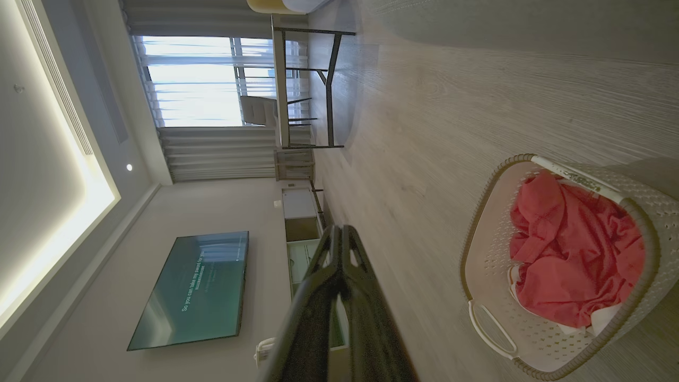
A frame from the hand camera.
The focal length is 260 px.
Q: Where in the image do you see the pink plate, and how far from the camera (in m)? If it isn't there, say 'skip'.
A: skip
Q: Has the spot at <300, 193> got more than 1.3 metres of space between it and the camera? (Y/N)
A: Y
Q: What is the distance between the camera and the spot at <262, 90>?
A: It's roughly 3.99 metres from the lens.
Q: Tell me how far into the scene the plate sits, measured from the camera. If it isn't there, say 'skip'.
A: skip
